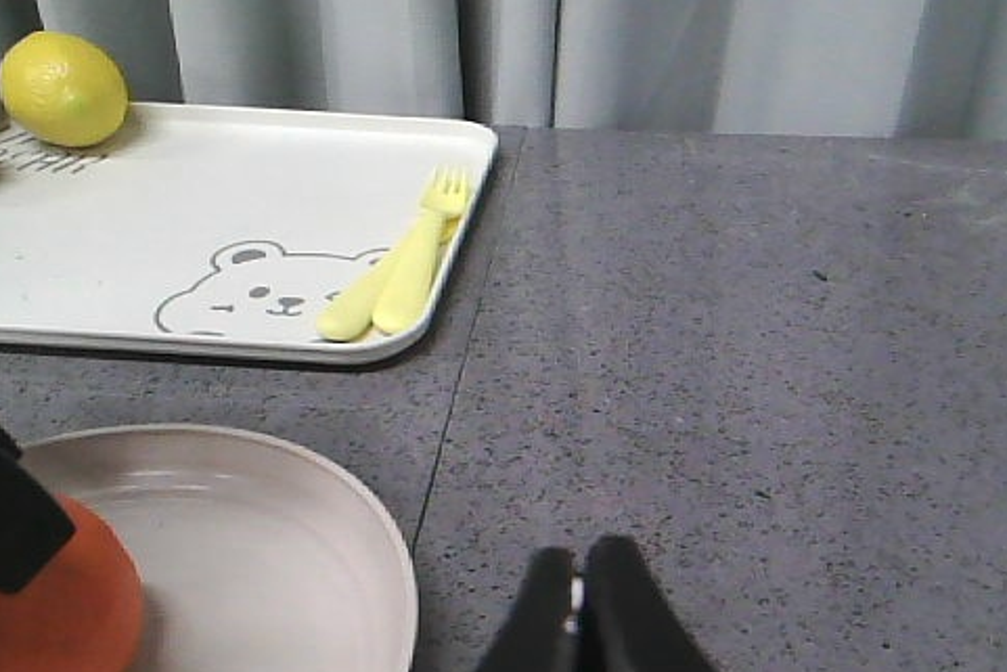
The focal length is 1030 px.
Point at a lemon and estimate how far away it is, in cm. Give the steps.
Location: (61, 86)
Opposite edges: (62, 34), (62, 145)
Size in the image = 145 - 34 = 111 px
Real size ~ 6.5 cm
Depth = focal length * real size / size in the image = 1030 * 6.5 / 111 = 60.3 cm
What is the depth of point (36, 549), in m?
0.253
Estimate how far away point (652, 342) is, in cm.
46.9
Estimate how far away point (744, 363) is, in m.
0.458
